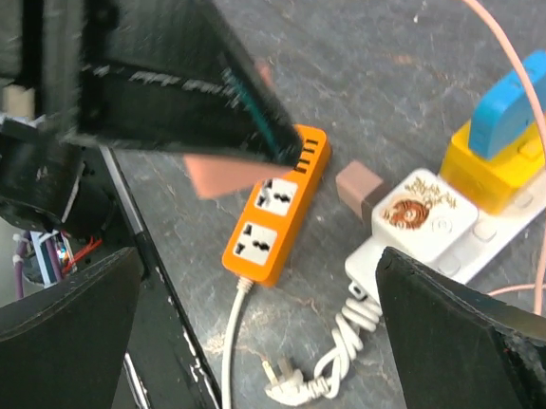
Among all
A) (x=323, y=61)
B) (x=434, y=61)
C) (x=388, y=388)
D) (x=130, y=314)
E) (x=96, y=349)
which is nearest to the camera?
(x=96, y=349)

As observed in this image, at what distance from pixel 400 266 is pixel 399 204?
182 mm

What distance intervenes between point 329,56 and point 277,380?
1.142 ft

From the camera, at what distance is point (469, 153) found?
0.985 feet

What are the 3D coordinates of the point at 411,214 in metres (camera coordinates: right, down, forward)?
(0.099, 0.007, 0.295)

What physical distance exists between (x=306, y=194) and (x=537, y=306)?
8.27 inches

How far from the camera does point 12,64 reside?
0.112 meters

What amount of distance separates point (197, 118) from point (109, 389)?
0.290 feet

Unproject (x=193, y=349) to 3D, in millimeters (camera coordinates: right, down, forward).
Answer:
(-75, 137, 384)

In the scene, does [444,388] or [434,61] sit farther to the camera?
[434,61]

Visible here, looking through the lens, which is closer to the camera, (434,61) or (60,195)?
(60,195)

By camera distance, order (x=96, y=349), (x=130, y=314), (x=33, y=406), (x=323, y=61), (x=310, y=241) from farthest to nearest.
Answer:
(x=323, y=61) → (x=310, y=241) → (x=130, y=314) → (x=96, y=349) → (x=33, y=406)

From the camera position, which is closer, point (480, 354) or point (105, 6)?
point (480, 354)

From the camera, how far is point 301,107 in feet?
1.493

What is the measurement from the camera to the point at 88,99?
124mm

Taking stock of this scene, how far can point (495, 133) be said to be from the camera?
26.2 cm

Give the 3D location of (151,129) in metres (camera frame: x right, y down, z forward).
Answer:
(-0.041, -0.025, 0.137)

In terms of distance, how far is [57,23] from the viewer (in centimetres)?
10.8

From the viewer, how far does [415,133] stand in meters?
0.414

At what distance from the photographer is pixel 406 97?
431 mm

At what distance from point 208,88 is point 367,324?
25.9cm

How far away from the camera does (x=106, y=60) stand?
0.124m

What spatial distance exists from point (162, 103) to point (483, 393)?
117mm
